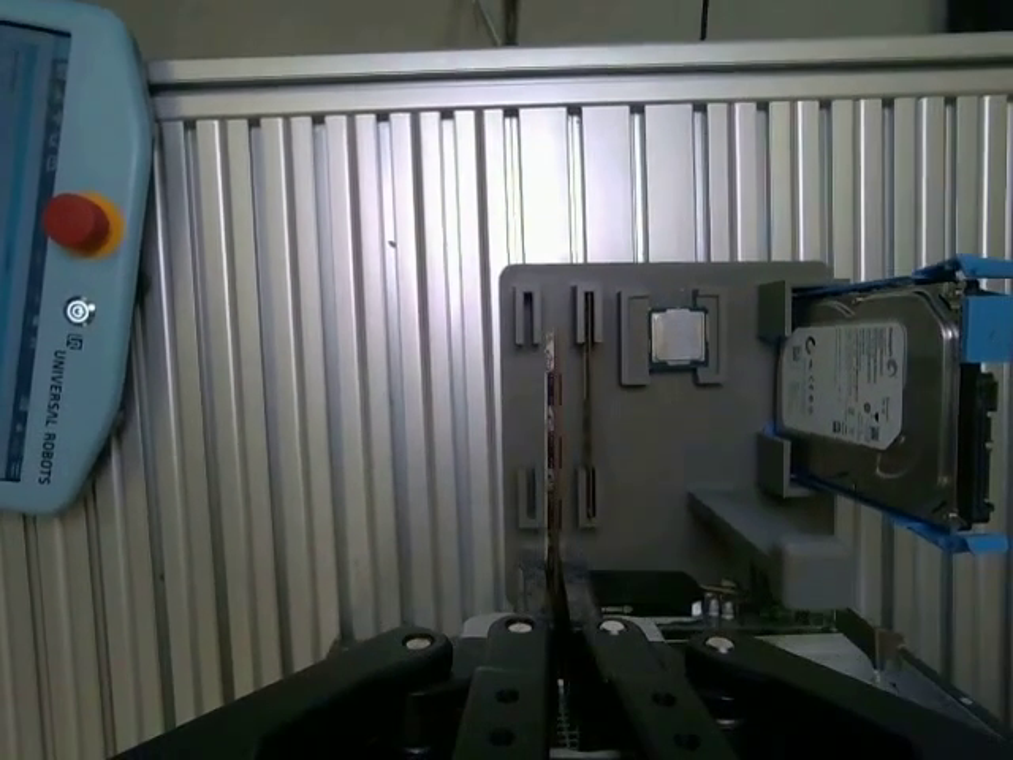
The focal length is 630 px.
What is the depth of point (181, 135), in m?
0.382
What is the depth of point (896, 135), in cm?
38.6
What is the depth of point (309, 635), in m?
0.403
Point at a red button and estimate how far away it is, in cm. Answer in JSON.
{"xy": [75, 222], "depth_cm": 33.6}
